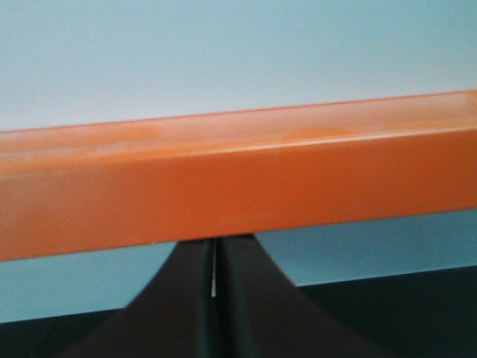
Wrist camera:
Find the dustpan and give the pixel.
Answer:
can't see any dustpan
